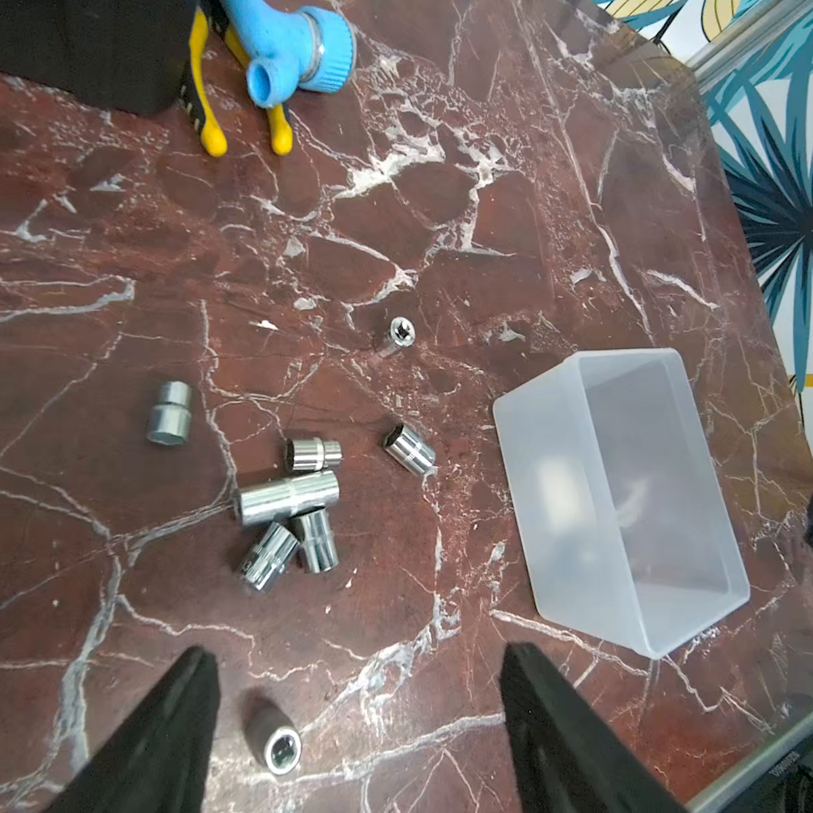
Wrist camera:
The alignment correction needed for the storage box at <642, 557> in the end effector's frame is 20 centimeters right and 14 centimeters down.
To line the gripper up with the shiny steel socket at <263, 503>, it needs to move 4 centimeters left.
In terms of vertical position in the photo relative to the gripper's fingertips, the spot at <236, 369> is further up.
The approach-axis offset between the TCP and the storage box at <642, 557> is 17 centimeters.
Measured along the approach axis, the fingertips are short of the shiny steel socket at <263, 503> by 10 centimeters.
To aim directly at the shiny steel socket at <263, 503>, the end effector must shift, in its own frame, down.
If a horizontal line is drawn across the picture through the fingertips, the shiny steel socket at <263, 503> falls above it.
